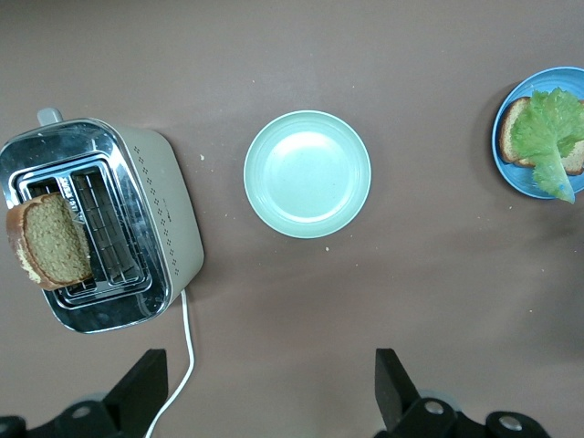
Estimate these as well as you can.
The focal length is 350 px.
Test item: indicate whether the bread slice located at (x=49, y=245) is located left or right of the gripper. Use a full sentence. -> Relative to the gripper, the bread slice located at (x=49, y=245) is on the left.
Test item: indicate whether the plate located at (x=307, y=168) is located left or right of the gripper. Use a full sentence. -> Relative to the gripper, the plate located at (x=307, y=168) is on the right.
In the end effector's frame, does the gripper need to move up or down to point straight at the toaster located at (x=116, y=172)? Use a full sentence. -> In the tool frame, the vertical direction toward the toaster located at (x=116, y=172) is up.
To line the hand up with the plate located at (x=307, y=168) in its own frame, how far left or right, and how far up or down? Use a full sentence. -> The in-plane displacement from the gripper axis to the plate located at (x=307, y=168) amounts to 2.9 cm to the right and 11.3 cm up.
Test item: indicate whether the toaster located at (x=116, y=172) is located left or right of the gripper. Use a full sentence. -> Relative to the gripper, the toaster located at (x=116, y=172) is on the left.
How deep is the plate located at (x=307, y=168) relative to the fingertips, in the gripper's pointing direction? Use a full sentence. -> Moving straight along its axis, the tool tip reaches the level of the plate located at (x=307, y=168) after 41.1 cm.
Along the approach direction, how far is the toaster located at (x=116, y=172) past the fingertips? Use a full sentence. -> In the gripper's forward direction, the gap from the tips to the toaster located at (x=116, y=172) measures 23.8 cm.
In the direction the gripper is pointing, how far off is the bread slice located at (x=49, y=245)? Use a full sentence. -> Along the tool axis, the bread slice located at (x=49, y=245) sits beyond the tool tip by 22.1 cm.
